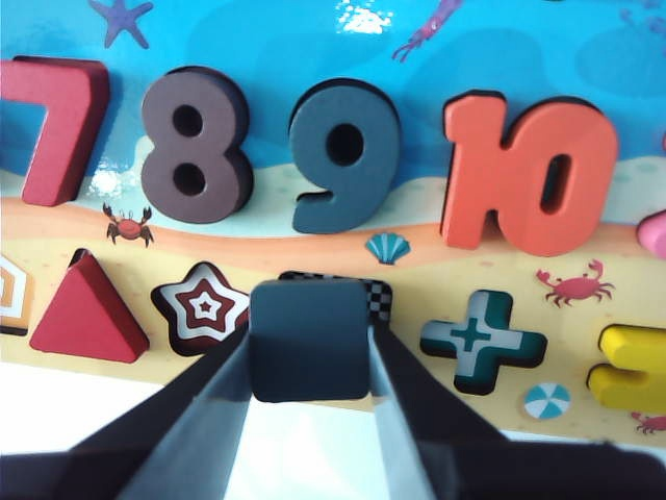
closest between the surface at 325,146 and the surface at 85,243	surface at 325,146
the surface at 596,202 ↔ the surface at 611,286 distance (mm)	27
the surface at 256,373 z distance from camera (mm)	118
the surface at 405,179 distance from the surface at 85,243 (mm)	93
